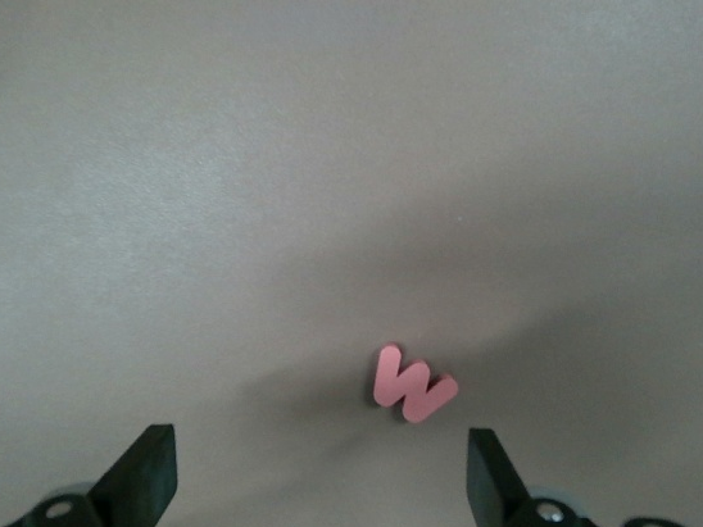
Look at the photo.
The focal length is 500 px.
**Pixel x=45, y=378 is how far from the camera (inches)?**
8.4 in

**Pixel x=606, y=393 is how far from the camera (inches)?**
8.4 in

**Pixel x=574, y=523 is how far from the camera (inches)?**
4.0 in

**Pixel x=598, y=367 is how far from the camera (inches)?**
8.4 in

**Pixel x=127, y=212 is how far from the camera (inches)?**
8.2 in

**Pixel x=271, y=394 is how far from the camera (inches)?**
8.5 in

